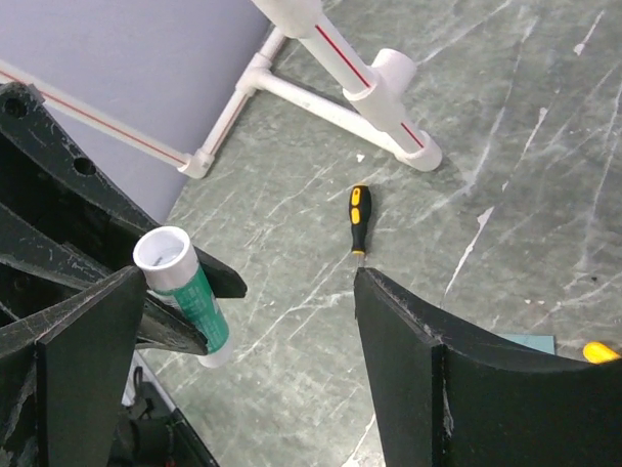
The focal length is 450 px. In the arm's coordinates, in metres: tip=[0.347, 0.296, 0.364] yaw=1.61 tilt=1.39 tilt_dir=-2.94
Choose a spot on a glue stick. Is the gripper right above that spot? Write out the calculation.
Glue stick: at (165, 254)
Where the gripper would land: (519, 375)
Offset right in the image ≈ -0.021 m
Offset up in the image ≈ 0.006 m
Image right, in the arm's axes = (cos(yaw), sin(yaw)) = (cos(1.61), sin(1.61)) = (-0.039, 0.999)
Image up, in the arm's axes = (-sin(yaw), cos(yaw)) = (-0.999, -0.039)
Move = offset right × image right + offset up × image up = -0.021 × (-0.039, 0.999) + 0.006 × (-0.999, -0.039) = (-0.005, -0.021) m
Target = tip + move = (0.347, 0.296) + (-0.005, -0.021) = (0.342, 0.275) m
Length of the move = √((-0.005)² + (-0.021)²) = 0.022 m
Lined up (within 0.02 m)? 0.022 ≥ 0.02, so no
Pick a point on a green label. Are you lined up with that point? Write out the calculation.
Green label: at (191, 297)
Where the gripper would land: (519, 375)
Offset right in the image ≈ -0.021 m
Offset up in the image ≈ -0.006 m (measured parallel to the ground, though from here the point appears above the landing spot)
Image right, in the arm's axes = (cos(yaw), sin(yaw)) = (cos(1.61), sin(1.61)) = (-0.039, 0.999)
Image up, in the arm's axes = (-sin(yaw), cos(yaw)) = (-0.999, -0.039)
Move = offset right × image right + offset up × image up = -0.021 × (-0.039, 0.999) + (-0.006) × (-0.999, -0.039) = (0.007, -0.021) m
Target = tip + move = (0.347, 0.296) + (0.007, -0.021) = (0.354, 0.275) m
Length of the move = √(0.007² + (-0.021)²) = 0.022 m
Lined up (within 0.02 m)? 0.022 ≥ 0.02, so no
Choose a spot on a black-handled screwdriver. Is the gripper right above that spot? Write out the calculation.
Black-handled screwdriver: at (360, 195)
Where the gripper would land: (519, 375)
Offset right in the image ≈ -0.120 m
Offset up in the image ≈ 0.209 m
Image right, in the arm's axes = (cos(yaw), sin(yaw)) = (cos(1.61), sin(1.61)) = (-0.039, 0.999)
Image up, in the arm's axes = (-sin(yaw), cos(yaw)) = (-0.999, -0.039)
Move = offset right × image right + offset up × image up = -0.120 × (-0.039, 0.999) + 0.209 × (-0.999, -0.039) = (-0.204, -0.128) m
Target = tip + move = (0.347, 0.296) + (-0.204, -0.128) = (0.143, 0.168) m
Length of the move = √((-0.204)² + (-0.128)²) = 0.241 m
Lined up (within 0.02 m)? 0.241 ≥ 0.02, so no
